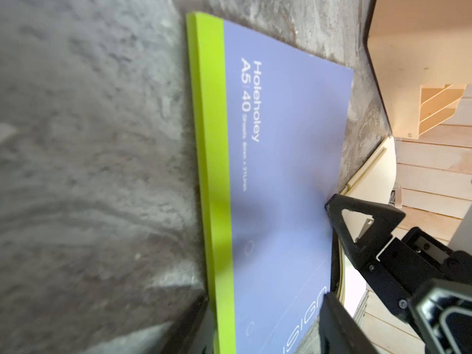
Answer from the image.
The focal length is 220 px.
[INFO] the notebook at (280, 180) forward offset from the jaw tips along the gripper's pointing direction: 4.6 cm
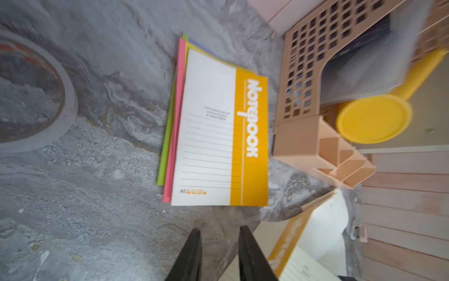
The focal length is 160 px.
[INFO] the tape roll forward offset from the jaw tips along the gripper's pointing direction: 8.2 cm
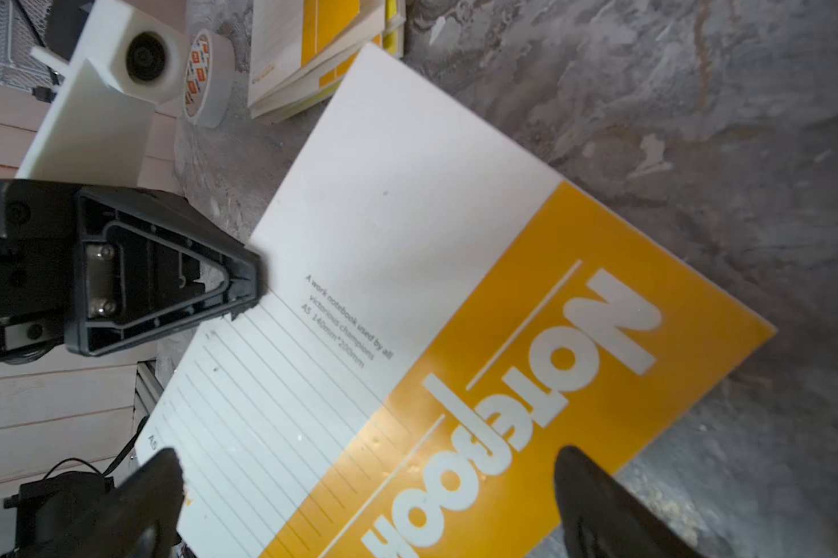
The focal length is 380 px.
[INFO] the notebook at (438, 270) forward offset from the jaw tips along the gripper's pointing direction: 4.8 cm
